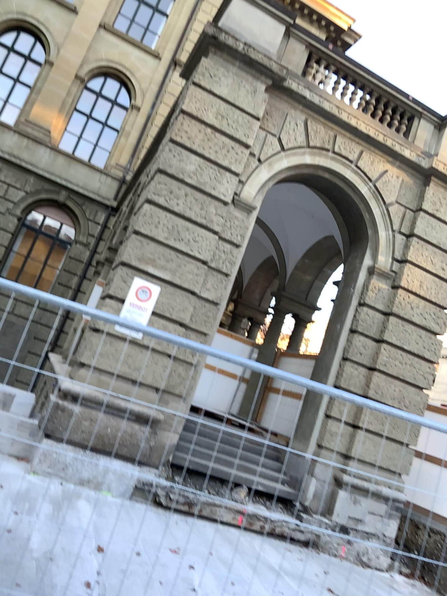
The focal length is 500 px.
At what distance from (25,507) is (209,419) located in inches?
33.4

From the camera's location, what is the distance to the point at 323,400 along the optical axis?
233 centimetres

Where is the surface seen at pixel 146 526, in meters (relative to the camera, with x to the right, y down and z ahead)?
(-0.33, 1.02, 2.17)

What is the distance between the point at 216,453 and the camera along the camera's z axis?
222 centimetres

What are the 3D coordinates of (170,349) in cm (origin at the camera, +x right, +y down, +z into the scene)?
(-24, 26, 226)

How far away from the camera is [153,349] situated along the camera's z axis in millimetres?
2260

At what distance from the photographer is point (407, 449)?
2.37 m

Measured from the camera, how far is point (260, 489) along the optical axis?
87.8 inches

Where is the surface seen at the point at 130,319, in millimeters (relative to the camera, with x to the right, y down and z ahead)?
(-421, 124, 2268)

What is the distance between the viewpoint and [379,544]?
7.39 ft

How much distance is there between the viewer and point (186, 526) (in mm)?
2191

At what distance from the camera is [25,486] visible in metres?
2.07

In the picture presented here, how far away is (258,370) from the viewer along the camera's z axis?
2.26 meters

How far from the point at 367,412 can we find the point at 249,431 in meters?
0.57

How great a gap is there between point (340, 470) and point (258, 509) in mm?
413

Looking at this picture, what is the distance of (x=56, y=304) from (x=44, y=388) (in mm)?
369
